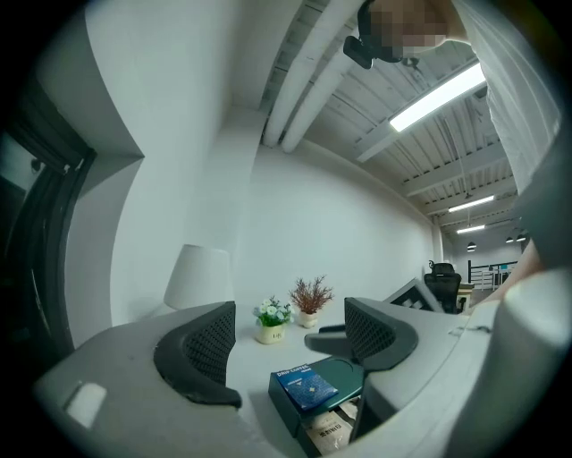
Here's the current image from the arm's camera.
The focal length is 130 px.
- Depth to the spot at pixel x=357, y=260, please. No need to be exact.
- 1.6 m
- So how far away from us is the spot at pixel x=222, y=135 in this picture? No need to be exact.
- 1.0 m
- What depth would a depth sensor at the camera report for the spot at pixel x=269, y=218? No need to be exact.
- 1.3 m
